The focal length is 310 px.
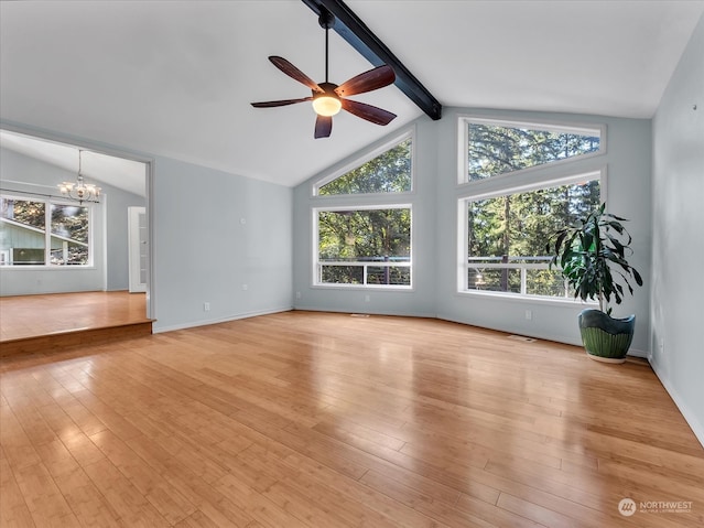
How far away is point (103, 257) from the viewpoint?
8349 millimetres

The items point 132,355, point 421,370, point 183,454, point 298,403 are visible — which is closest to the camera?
point 183,454

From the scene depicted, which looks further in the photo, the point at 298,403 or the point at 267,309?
the point at 267,309

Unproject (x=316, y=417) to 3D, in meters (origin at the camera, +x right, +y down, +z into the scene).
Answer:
(-0.23, 1.02, 2.09)

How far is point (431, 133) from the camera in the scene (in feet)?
17.6

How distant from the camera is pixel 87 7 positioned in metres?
2.46

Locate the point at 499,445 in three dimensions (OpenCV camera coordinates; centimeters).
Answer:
(83, 102, 175)

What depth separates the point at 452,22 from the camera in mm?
2757

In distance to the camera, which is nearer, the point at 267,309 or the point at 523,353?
the point at 523,353

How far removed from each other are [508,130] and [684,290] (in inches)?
124

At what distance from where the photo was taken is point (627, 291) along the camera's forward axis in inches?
132

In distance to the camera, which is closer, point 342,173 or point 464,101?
point 464,101

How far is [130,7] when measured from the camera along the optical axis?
254 cm

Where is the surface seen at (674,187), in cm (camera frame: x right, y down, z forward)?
(252, -59, 244)

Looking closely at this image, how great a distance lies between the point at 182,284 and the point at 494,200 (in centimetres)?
488

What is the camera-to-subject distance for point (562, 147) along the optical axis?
393 cm

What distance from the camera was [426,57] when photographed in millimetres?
3556

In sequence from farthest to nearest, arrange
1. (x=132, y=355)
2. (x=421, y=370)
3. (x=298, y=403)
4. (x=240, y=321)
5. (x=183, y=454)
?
(x=240, y=321) > (x=132, y=355) > (x=421, y=370) > (x=298, y=403) > (x=183, y=454)

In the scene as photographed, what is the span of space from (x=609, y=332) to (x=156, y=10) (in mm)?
5040

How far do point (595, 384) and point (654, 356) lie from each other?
87 centimetres

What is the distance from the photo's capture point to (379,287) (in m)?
5.83

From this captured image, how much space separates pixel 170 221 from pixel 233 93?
2.05 metres

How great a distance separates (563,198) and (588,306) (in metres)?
1.38
